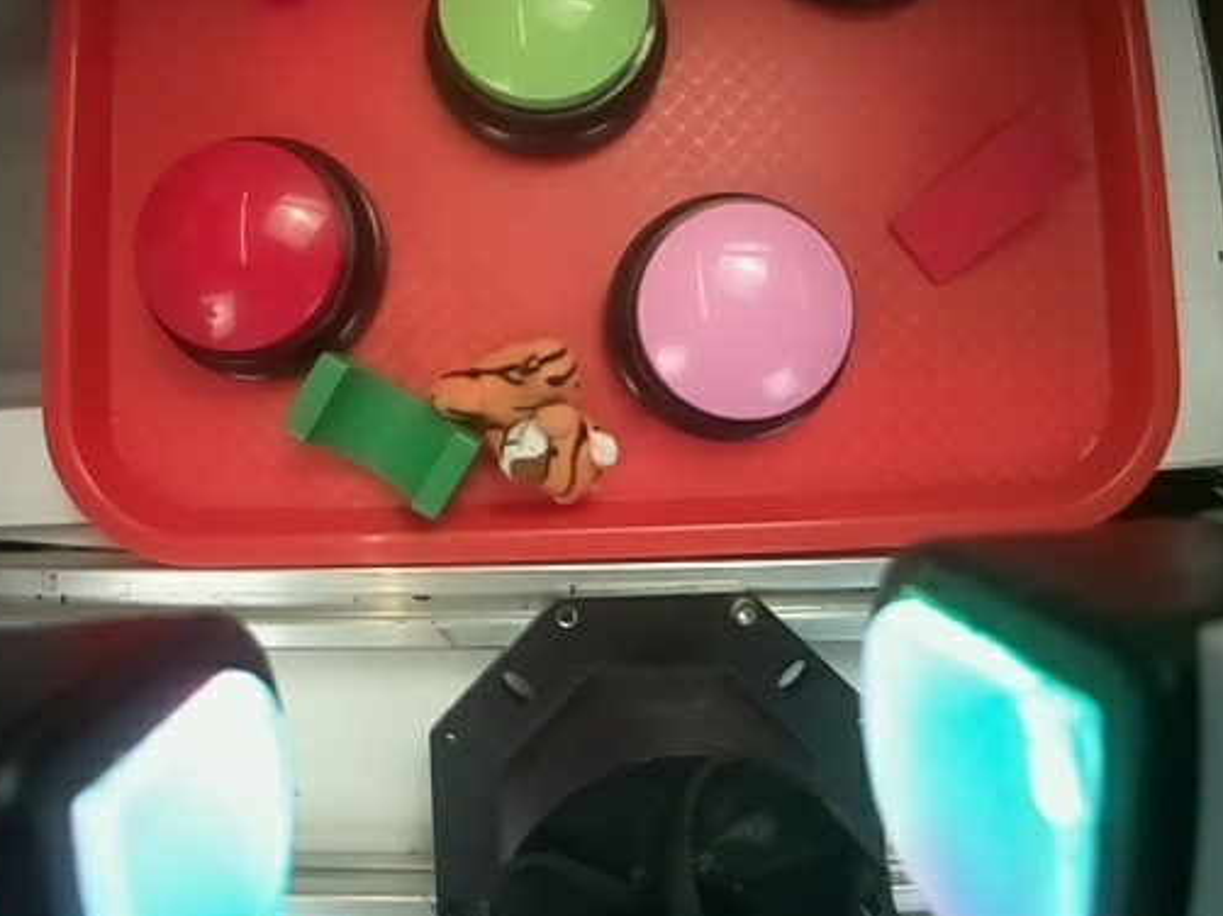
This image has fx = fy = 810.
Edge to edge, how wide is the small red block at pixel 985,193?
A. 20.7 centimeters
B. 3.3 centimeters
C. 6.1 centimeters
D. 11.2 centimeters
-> B
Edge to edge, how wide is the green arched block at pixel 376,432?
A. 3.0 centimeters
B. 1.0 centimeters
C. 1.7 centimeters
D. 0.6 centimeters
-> A
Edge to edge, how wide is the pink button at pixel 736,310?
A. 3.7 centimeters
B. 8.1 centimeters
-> B
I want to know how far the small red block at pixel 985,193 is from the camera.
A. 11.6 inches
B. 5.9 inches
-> A
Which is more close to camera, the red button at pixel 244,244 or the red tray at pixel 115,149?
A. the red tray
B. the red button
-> B
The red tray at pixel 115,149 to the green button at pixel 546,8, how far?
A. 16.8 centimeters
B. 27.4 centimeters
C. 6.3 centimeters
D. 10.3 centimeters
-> A
